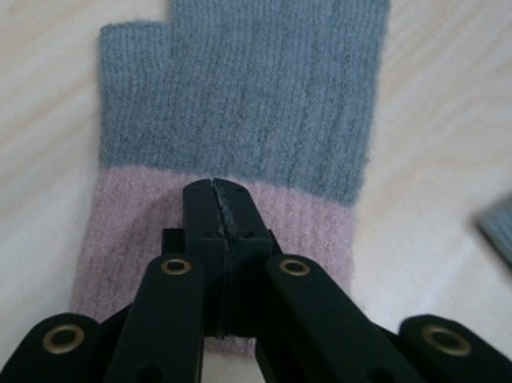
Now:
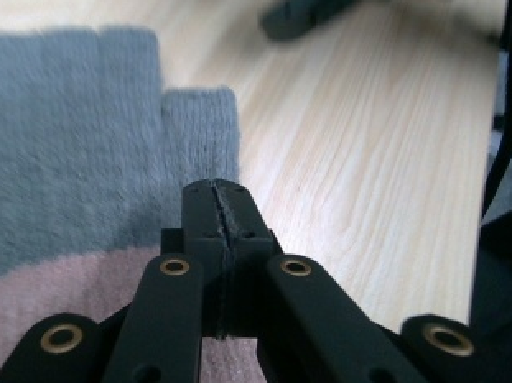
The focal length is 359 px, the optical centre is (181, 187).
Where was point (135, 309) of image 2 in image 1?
on the gripper
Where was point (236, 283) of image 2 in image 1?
moved
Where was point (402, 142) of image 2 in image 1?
out of view
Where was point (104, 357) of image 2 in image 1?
on the gripper
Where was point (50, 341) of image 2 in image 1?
on the gripper
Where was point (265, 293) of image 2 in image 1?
on the gripper
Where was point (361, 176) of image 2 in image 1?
out of view
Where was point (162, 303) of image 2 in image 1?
on the gripper
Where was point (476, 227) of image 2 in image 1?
out of view
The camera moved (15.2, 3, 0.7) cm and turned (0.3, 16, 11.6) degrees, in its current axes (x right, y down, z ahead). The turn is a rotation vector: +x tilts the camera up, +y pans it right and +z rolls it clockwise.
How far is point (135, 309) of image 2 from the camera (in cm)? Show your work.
In image 1: it moves with the camera, so can't triangulate
Depth by eye: about 6.2 cm
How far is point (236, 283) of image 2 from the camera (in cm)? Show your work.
In image 1: it moved, so can't triangulate
Depth by eye: about 8.2 cm
